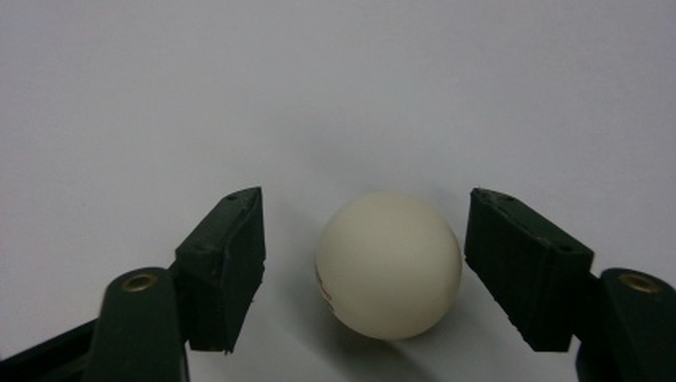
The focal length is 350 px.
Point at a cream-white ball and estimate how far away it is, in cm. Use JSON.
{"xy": [389, 266], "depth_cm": 8.0}
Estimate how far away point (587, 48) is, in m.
0.164
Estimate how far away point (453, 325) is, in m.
0.107
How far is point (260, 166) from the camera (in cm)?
13.3
